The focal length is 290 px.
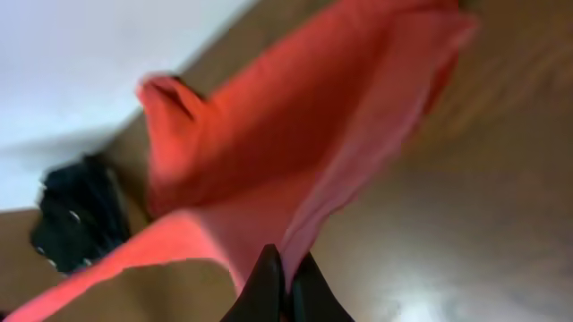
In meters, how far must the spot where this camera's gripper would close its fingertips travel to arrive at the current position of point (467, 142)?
0.322

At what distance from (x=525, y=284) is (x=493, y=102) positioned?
20.0 centimetres

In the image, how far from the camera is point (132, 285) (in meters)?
0.701

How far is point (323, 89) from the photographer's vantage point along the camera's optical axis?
0.407m

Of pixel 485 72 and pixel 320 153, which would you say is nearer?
pixel 485 72

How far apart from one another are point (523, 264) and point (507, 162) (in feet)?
0.364

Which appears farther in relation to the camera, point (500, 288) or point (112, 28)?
point (112, 28)

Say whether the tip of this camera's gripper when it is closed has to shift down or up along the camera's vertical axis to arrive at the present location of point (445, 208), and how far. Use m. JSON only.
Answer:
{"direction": "down", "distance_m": 0.024}

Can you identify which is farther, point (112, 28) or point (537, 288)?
point (112, 28)

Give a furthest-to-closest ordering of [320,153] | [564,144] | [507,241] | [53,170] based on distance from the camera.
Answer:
[53,170]
[320,153]
[507,241]
[564,144]

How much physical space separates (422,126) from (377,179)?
0.087 m

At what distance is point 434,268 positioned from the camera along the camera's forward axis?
1.163 ft

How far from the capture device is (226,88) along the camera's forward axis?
1.700 feet

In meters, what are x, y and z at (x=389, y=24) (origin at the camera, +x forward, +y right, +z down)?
(0.353, 0.130, -0.165)

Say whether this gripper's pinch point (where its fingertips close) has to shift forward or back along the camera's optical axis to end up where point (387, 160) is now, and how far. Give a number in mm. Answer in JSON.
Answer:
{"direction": "forward", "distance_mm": 284}

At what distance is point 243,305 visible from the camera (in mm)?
61

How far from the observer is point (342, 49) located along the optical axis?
38.6cm

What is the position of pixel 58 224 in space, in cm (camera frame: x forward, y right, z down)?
(69.8, -54.7, 15.6)

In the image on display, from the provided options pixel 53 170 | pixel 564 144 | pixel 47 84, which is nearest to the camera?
pixel 564 144

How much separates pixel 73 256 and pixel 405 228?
752mm

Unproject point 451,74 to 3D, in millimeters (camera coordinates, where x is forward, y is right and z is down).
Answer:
(333, 194, -98)

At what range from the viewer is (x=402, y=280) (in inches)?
14.79

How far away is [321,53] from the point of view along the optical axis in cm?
40.2

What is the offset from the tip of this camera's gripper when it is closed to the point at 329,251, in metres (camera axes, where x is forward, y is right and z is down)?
(0.334, 0.067, 0.101)

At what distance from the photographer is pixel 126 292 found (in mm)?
719

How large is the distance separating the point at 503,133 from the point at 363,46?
18.9 centimetres

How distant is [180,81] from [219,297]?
1.406 feet
